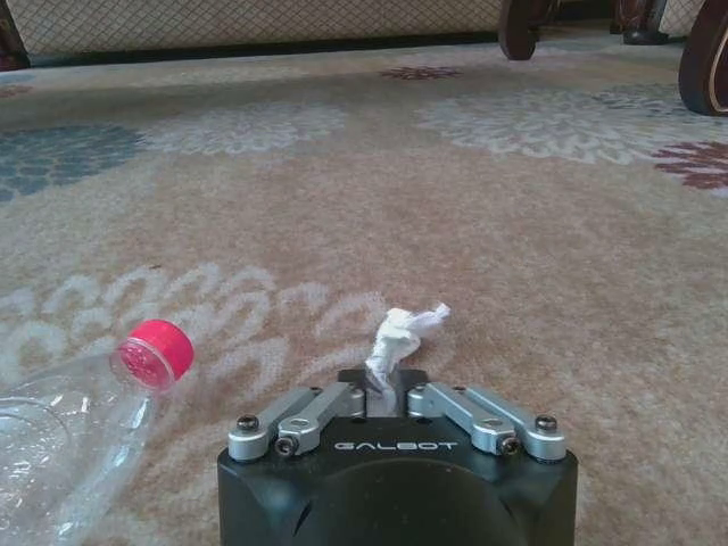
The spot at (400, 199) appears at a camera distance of 0.435 m.
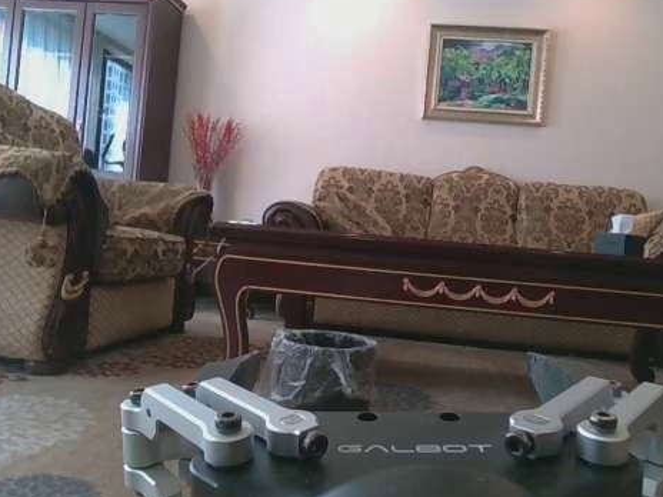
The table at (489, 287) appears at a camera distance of 1.671 m.
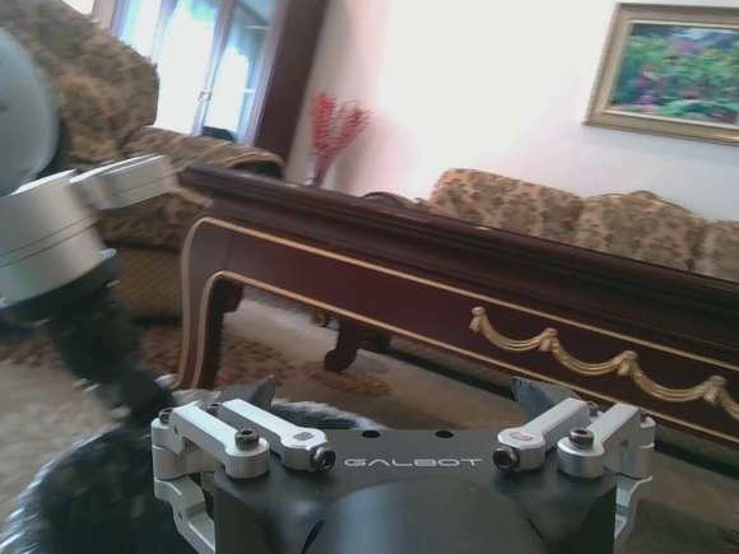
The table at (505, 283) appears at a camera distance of 0.765 m.
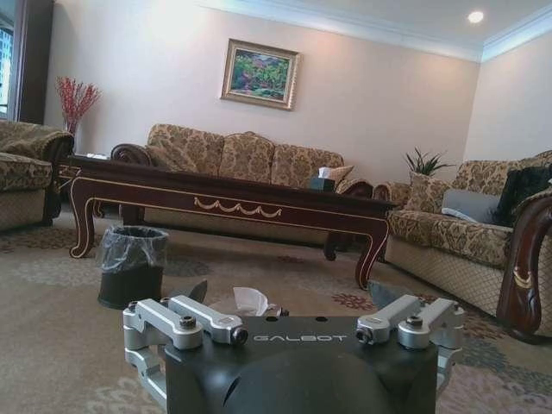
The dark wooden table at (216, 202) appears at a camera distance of 1.743 m.
